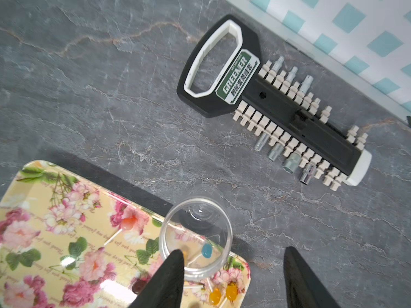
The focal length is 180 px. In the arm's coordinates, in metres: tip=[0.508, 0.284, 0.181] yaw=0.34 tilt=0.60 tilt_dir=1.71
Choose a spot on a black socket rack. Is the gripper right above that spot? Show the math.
Black socket rack: pixel (271, 114)
Spot straight below the gripper: (216, 215)
Error right in the image ≈ 0.070 m
Error up in the image ≈ 0.127 m
Image right, in the arm's axes = (cos(yaw), sin(yaw)) = (cos(0.34), sin(0.34)) = (0.943, 0.333)
Image up, in the arm's axes = (-sin(yaw), cos(yaw)) = (-0.333, 0.943)
Move = error right × image right + error up × image up = 0.070 × (0.943, 0.333) + 0.127 × (-0.333, 0.943) = (0.024, 0.143) m
Goal = tip + move = (0.508, 0.284) + (0.024, 0.143) = (0.532, 0.427) m
Distance to move = √(0.024² + 0.143²) = 0.145 m
Lined up (within 0.02 m)? 0.145 ≥ 0.02, so no
